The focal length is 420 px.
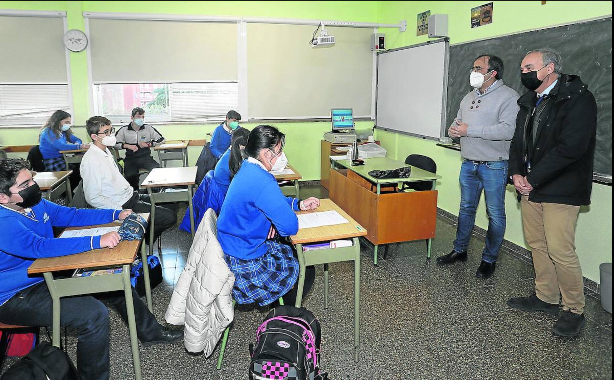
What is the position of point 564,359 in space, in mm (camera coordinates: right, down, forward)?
(1475, 969, 2420)

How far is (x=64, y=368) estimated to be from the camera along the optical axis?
5.98 ft

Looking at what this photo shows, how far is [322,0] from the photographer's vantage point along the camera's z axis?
6574 millimetres

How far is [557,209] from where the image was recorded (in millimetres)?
2645

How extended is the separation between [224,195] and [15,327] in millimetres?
1710

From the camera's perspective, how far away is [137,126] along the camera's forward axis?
5.91 meters

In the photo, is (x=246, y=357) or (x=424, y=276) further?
(x=424, y=276)

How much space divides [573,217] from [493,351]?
3.17 ft

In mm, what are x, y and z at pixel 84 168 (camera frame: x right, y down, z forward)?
(-1740, -169, 3303)

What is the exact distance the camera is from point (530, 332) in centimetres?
270

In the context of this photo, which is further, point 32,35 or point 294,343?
point 32,35

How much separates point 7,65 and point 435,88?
5.84 metres

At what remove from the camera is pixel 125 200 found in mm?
3615

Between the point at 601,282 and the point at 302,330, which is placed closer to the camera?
the point at 302,330

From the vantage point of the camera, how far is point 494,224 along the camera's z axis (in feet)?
11.2

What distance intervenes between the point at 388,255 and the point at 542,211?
5.03 feet

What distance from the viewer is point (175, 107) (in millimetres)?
6477

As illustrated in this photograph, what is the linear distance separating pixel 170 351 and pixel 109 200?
149cm

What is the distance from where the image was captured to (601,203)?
3189 mm

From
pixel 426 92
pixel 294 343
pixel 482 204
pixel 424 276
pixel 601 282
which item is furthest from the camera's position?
pixel 426 92

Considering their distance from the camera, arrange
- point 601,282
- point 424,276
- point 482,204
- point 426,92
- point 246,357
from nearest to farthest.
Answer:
1. point 246,357
2. point 601,282
3. point 424,276
4. point 482,204
5. point 426,92

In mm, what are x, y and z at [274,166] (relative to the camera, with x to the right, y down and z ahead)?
(-180, -132, 2328)

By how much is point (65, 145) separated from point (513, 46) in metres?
5.31
